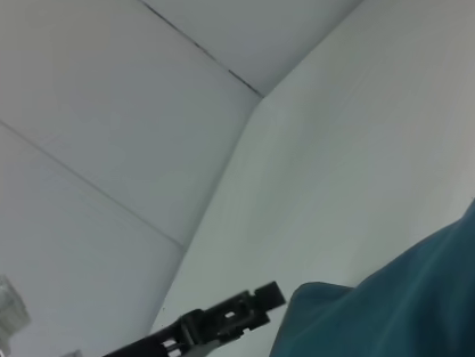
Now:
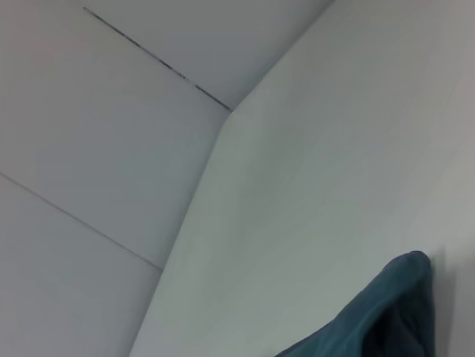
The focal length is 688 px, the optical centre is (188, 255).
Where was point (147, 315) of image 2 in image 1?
[170, 291]
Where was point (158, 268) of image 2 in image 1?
[183, 247]
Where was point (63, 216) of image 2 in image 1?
[93, 190]
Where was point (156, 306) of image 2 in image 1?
[179, 283]
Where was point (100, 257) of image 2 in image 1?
[127, 232]
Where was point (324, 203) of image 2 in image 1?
[353, 186]
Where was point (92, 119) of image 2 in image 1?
[127, 97]
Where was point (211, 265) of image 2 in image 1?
[236, 244]
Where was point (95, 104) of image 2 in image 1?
[130, 83]
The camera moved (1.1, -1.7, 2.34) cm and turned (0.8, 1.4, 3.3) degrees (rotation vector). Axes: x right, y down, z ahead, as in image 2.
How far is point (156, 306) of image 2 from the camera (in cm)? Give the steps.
Same point in image 1: (179, 283)
Lens distortion: small
Without the rotation = (179, 283) rotated by (-0.8, -1.4, -3.3) degrees = (164, 294)
Shift in y = 294 - 306 = -12 px
Pixels from centre = 294 - 255 = 39 px
Depth = (focal length · move down - pixels from centre · move ahead) / shift = (688 · (-1.7) - 39 · 2.34) / (-12) = (-1169.6 - 91.26) / (-12) = -1260.86 / (-12) = 105.1 cm
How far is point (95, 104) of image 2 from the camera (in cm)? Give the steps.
Same point in image 1: (130, 83)
Lens distortion: small
Without the rotation = (130, 83) rotated by (-0.8, -1.4, -3.3) degrees = (104, 97)
Shift in x = 104 - 95 = 9 px, too small to triangulate
Depth by eye ≈ 118.8 cm
